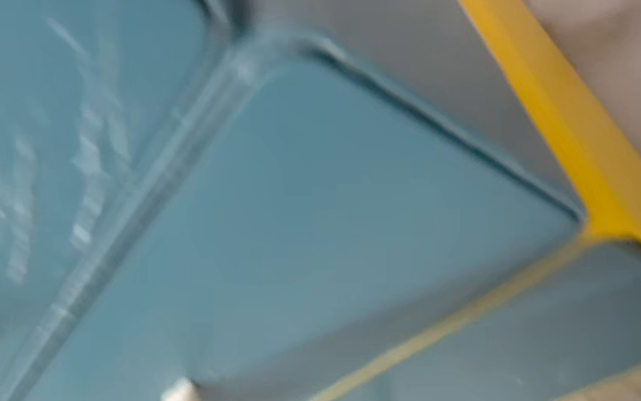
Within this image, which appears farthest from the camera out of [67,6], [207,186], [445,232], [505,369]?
[505,369]

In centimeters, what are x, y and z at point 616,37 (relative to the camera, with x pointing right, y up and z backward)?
(9.9, 5.2, -20.3)

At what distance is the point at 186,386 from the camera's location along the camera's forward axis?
120mm

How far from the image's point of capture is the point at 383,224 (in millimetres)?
88

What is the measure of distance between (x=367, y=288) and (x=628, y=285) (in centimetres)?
5.5

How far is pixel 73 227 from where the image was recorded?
74 millimetres

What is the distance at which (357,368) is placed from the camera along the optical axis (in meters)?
0.13

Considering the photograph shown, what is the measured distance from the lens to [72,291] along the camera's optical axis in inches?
3.38

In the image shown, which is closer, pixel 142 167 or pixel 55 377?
pixel 142 167

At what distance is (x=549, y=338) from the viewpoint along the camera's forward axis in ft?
0.43

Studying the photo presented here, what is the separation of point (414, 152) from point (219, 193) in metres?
0.03

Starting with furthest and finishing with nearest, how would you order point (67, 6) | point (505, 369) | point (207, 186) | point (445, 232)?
1. point (505, 369)
2. point (445, 232)
3. point (207, 186)
4. point (67, 6)

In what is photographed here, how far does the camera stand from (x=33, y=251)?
76 mm

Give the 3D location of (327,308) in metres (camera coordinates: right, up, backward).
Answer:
(0.001, -0.020, -0.105)

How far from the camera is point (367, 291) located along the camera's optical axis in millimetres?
103

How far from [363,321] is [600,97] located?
0.13m

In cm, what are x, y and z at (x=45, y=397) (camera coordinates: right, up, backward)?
(-6.6, -4.4, -11.3)

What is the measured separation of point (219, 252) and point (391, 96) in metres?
0.04

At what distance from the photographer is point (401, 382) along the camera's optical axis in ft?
0.46

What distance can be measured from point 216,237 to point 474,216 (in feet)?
0.14

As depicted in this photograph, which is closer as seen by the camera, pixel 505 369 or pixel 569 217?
pixel 569 217

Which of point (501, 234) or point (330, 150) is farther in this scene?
point (501, 234)
